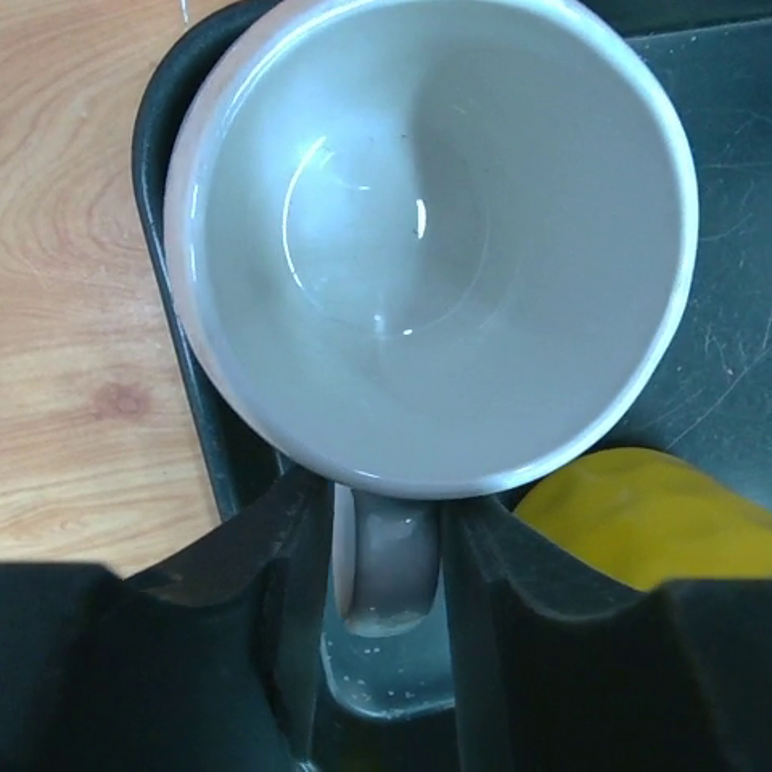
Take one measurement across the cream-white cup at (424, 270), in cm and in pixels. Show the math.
True size: about 8.2 cm
Edges: (217, 388), (680, 125)
Apparent size = sqrt((680 - 217)^2 + (388 - 125)^2) = 532 px
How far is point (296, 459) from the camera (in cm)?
10.2
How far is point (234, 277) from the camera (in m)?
0.10
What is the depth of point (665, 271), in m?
0.10
